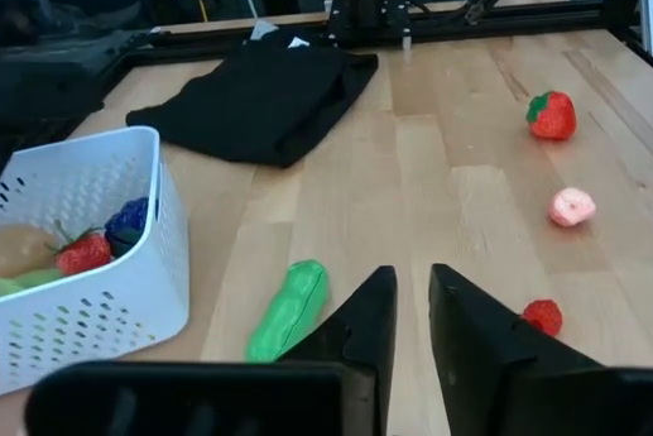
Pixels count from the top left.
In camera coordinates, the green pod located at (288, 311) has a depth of 0.25 metres.
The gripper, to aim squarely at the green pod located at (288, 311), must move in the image down.
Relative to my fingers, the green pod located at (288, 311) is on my left.
